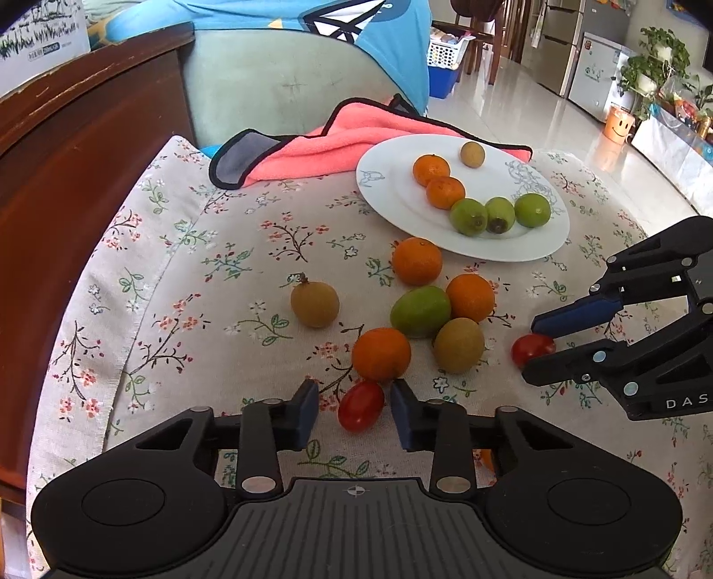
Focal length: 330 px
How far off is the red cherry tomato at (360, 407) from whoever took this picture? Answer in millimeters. Somewhere near 152 mm.
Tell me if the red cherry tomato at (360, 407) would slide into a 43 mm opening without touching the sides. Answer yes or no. yes
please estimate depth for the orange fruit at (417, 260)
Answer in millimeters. 203 mm, roughly.
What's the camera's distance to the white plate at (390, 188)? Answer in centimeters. I'd say 27.7 cm.
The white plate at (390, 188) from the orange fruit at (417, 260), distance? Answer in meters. About 0.106 m.
